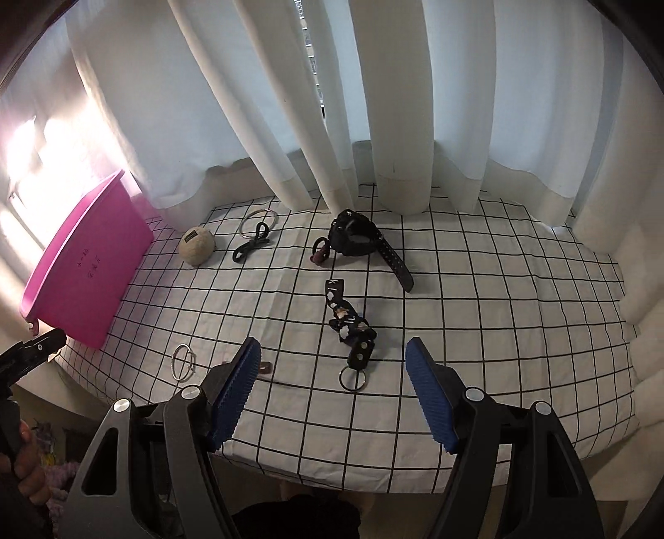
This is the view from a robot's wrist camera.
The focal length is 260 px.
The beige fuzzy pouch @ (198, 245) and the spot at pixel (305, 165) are 9.0 inches apart.
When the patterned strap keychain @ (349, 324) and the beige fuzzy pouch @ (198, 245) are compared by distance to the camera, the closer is the patterned strap keychain.
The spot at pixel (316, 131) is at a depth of 10.4 inches.
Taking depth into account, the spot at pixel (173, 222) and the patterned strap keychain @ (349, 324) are 17.3 inches apart.
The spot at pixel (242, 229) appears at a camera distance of 17.0 inches.
